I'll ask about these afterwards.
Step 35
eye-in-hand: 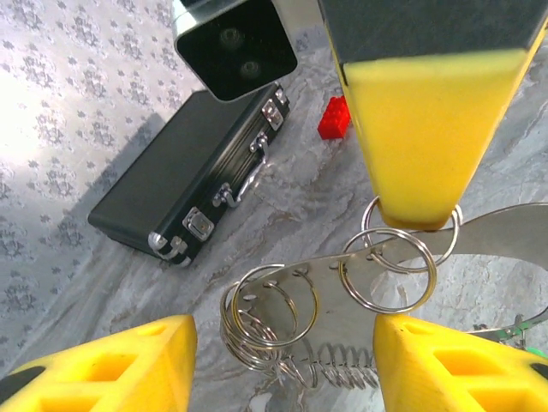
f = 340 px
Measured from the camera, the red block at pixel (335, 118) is 43.7 centimetres away.
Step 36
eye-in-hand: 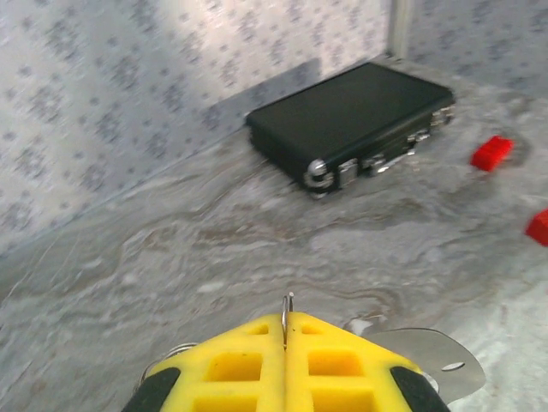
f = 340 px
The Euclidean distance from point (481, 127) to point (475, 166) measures 11.4 centimetres.
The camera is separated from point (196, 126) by 62.0 centimetres.
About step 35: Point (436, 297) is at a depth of 26.6 centimetres.
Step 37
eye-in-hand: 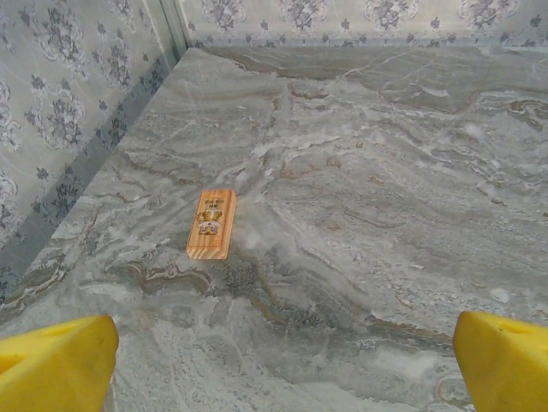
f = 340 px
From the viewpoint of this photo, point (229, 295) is 24.2 centimetres away.
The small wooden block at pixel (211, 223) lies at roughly 26.7 centimetres from the camera.
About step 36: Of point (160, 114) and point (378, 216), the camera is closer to point (378, 216).
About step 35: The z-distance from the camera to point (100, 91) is 60.0 centimetres.
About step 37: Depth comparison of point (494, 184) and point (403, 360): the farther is point (494, 184).
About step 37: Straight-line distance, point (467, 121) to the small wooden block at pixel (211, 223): 26.8 centimetres.
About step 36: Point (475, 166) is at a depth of 50.5 centimetres.
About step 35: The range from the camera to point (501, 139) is 32.8 centimetres.
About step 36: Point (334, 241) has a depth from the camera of 43.7 centimetres.
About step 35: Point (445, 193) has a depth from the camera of 7.6 centimetres.
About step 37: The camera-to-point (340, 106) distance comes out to 36.9 centimetres.
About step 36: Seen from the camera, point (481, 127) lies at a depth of 57.3 centimetres.
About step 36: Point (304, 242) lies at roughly 44.2 centimetres from the camera.
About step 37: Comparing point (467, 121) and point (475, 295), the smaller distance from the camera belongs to point (475, 295).
